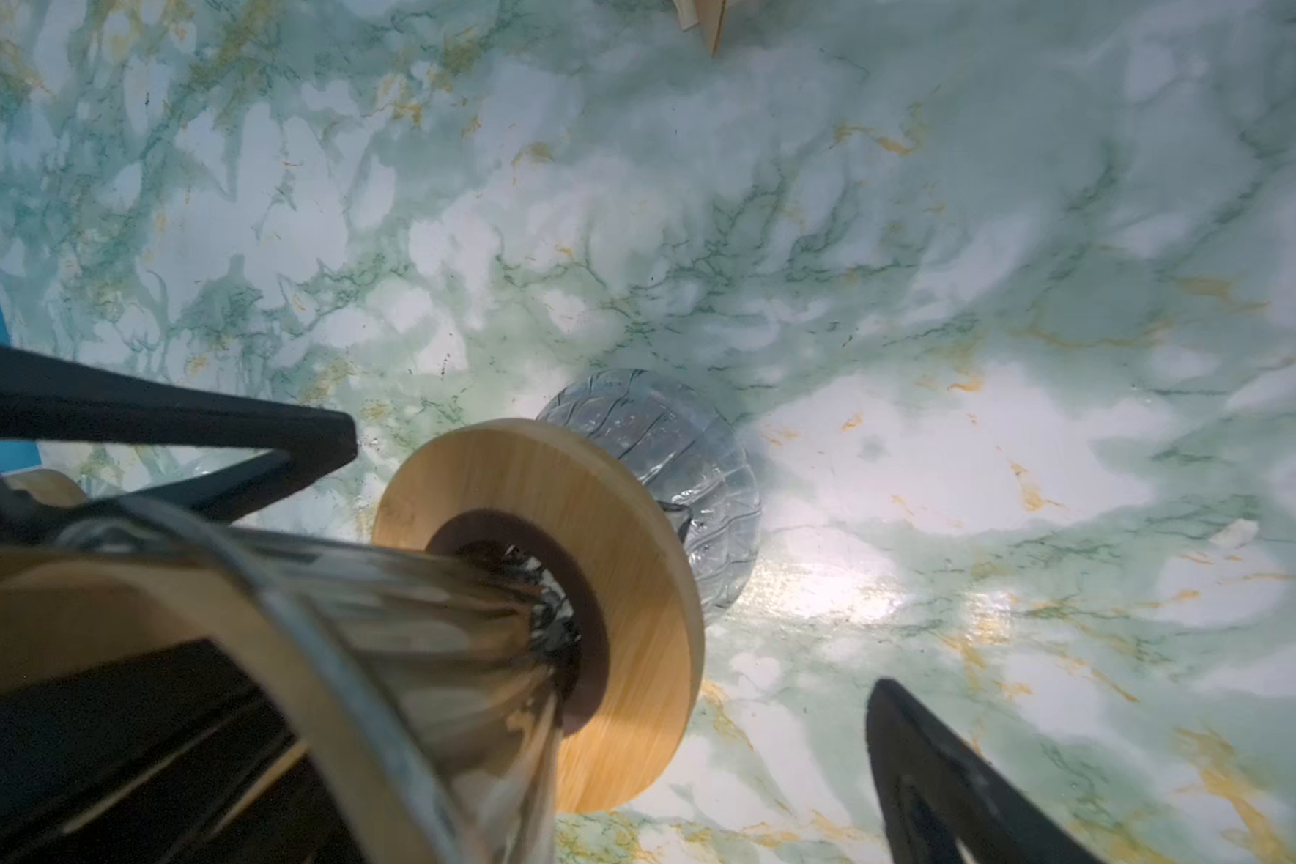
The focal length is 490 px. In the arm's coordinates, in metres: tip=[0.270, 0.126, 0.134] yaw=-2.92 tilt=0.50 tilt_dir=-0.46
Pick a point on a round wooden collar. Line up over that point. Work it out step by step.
Round wooden collar: at (519, 481)
Spot straight below the gripper: (661, 653)
Gap right in the picture ≈ -0.035 m
Gap up in the picture ≈ 0.035 m
Picture right, in the arm's axes = (cos(yaw), sin(yaw)) = (cos(-2.92), sin(-2.92)) = (-0.976, -0.220)
Picture up, in the arm's axes = (-sin(yaw), cos(yaw)) = (0.220, -0.976)
Move = gap right * picture right + gap up * picture up = -0.035 * (-0.976, -0.220) + 0.035 * (0.220, -0.976) = (0.042, -0.026) m
New position = tip + move = (0.270, 0.126) + (0.042, -0.026) = (0.312, 0.100) m
Distance to move = sqrt(0.042^2 + (-0.026)^2) = 0.049 m
Lined up before the move (within 0.02 m)? 0.049 >= 0.02, so no
